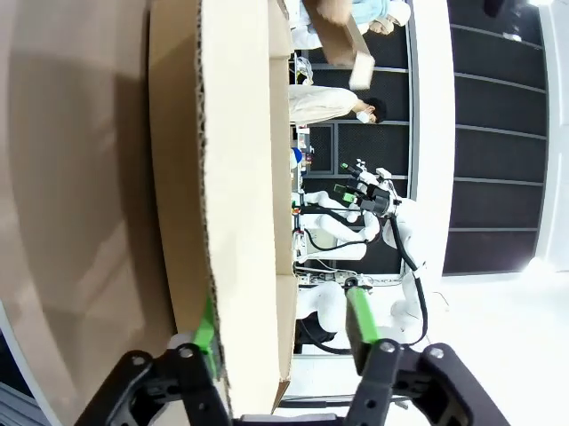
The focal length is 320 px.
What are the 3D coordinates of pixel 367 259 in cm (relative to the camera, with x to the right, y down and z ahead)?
(138.9, 54.9, 567.1)

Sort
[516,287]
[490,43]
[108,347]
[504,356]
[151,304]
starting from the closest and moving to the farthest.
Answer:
[108,347] → [151,304] → [504,356] → [490,43] → [516,287]

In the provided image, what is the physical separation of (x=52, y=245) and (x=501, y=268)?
683.5 centimetres

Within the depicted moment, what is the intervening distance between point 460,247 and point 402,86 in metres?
3.00

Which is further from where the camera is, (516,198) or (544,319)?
(516,198)

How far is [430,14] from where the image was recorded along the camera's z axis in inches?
153.15

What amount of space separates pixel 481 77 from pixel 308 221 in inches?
169.17

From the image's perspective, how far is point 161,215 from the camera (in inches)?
9.84

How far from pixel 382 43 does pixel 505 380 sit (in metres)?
5.22

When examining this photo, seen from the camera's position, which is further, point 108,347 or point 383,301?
point 383,301

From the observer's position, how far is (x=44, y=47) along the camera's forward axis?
4.45 inches

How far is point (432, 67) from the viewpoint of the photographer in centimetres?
420.2

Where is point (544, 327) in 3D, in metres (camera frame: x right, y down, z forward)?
(3.992, 1.555, 3.765)

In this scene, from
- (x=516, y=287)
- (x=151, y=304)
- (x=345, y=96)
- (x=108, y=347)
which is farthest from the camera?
(x=516, y=287)

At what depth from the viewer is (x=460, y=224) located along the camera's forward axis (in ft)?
16.80

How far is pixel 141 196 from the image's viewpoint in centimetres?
23.9

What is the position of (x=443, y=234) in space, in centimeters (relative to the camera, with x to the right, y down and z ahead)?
(261.7, 9.4, 510.1)

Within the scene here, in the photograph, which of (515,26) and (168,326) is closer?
(168,326)

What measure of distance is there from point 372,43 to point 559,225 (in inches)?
188.47

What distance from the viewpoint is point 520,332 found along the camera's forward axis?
3848mm

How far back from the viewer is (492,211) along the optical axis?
502.4cm

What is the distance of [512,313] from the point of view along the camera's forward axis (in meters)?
4.28

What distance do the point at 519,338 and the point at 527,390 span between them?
1038mm
